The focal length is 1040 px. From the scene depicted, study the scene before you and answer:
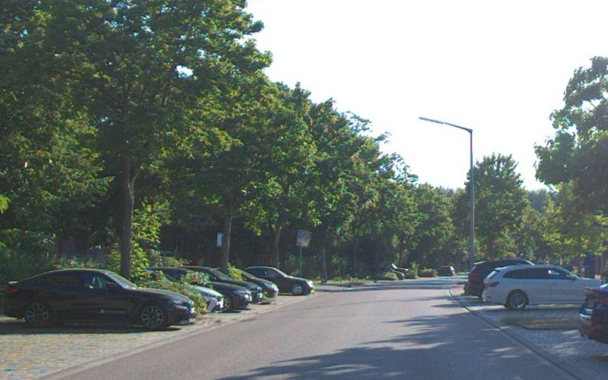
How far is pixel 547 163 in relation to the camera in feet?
85.5

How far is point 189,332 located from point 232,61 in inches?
279

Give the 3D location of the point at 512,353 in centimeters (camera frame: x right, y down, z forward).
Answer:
(366, 275, 1796)

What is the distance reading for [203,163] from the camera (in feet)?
154

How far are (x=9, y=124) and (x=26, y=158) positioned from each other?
113cm

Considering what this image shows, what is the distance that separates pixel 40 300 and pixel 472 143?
3112 cm

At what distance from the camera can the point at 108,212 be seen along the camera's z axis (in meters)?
54.0

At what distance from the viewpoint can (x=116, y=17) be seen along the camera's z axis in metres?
27.2

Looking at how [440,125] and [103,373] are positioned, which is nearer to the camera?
[103,373]

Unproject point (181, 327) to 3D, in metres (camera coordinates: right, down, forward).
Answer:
(-3.34, 3.62, 29.01)

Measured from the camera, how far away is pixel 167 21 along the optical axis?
1095 inches

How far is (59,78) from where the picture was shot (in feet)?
95.7

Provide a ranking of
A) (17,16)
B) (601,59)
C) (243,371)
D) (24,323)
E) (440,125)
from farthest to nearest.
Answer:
1. (440,125)
2. (17,16)
3. (24,323)
4. (601,59)
5. (243,371)

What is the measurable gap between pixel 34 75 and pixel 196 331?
24.2ft

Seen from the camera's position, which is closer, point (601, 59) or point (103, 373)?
point (103, 373)

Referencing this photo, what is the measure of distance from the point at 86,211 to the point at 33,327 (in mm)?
19906

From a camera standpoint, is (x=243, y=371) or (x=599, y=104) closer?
(x=243, y=371)

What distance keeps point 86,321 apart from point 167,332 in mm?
2024

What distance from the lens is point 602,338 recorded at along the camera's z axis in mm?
15514

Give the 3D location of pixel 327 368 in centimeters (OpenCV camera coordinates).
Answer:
(35, 254, 1549)

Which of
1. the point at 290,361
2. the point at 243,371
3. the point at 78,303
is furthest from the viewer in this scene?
the point at 78,303

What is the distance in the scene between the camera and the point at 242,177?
42.9m

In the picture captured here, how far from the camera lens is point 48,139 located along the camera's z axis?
115ft
